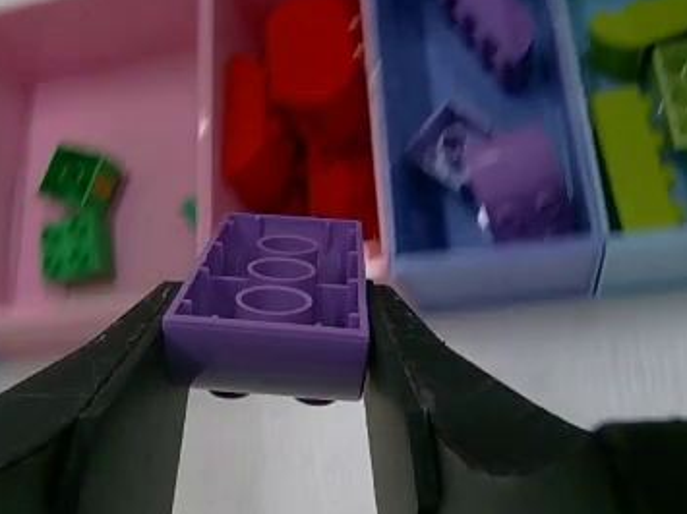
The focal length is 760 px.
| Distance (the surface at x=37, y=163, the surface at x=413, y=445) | 38.8 centimeters |
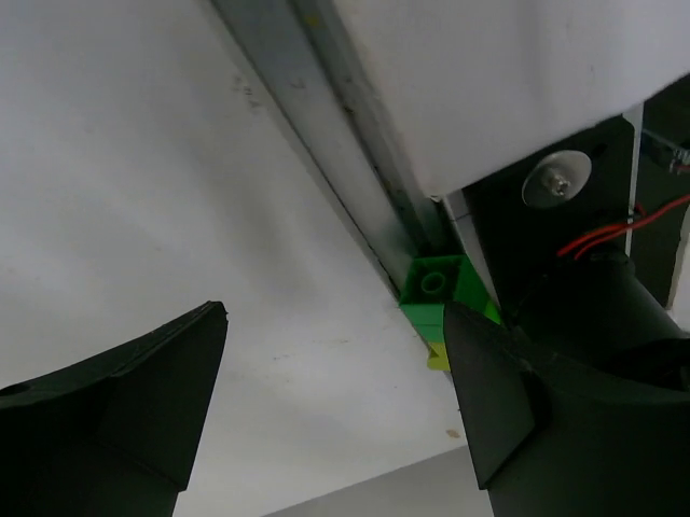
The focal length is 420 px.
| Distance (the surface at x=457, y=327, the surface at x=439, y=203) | 7.3 centimeters |
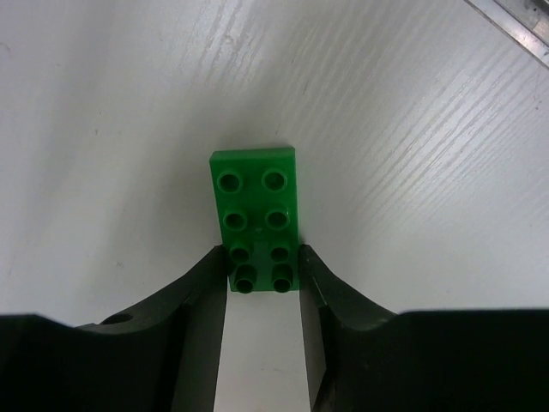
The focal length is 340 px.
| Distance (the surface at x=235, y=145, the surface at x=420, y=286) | 11.2 centimeters |
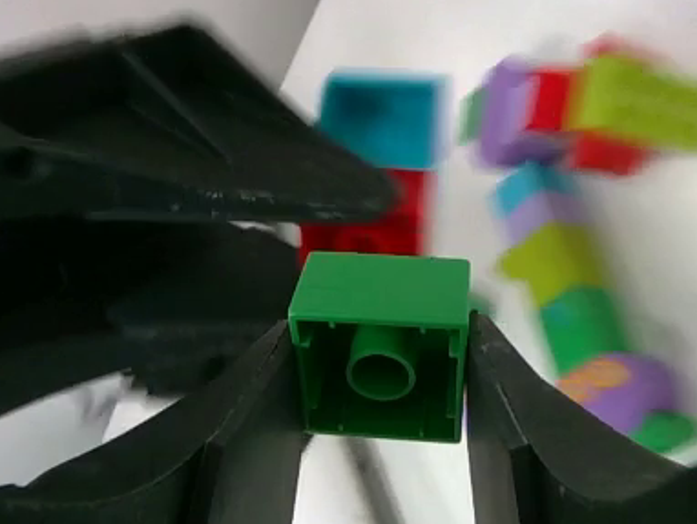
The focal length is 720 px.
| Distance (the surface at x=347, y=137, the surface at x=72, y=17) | 63.4 centimeters |
